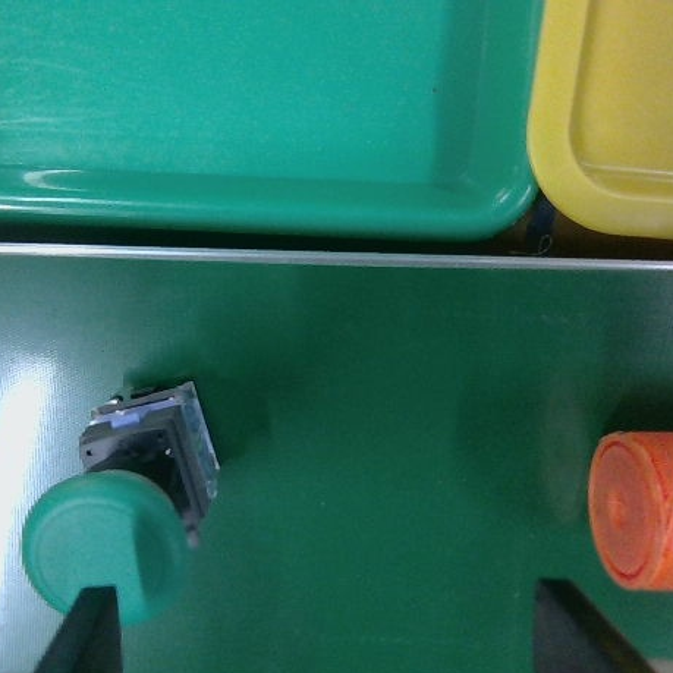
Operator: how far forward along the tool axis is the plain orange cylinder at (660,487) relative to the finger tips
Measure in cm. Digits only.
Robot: 2.6
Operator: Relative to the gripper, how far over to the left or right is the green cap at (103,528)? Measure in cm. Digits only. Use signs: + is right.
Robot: -4.9
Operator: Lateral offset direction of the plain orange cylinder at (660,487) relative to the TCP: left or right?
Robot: right
